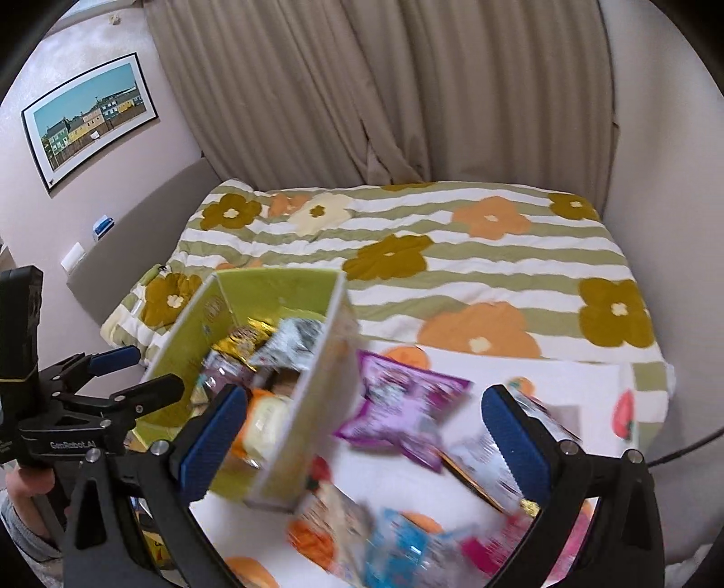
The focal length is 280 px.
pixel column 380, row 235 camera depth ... 37.5 in
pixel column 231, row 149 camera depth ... 50.2 in
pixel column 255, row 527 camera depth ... 10.2 in
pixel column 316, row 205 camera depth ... 44.4 in
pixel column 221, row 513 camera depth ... 10.8 in
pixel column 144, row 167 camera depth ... 37.8 in
